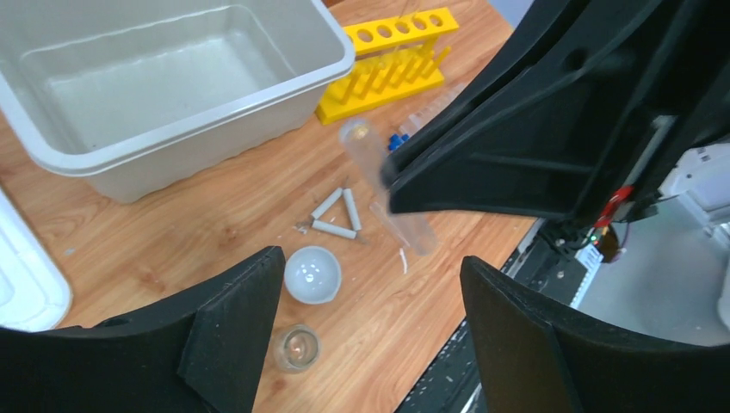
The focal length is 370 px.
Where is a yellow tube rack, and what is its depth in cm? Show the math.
Pixel: (393, 75)
Opposite edges: (370, 22), (397, 99)
Apparent size = sqrt((397 - 370)**2 + (99 - 22)**2) = 82 px
True size ~ 11.7 cm
Distance = focal length * true size / apparent size = 370 * 11.7 / 82 = 52.8 cm
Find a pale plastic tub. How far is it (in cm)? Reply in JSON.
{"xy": [151, 86], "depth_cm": 44.2}
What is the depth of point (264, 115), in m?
0.38
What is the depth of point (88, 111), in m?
0.41
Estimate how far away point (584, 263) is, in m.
0.59
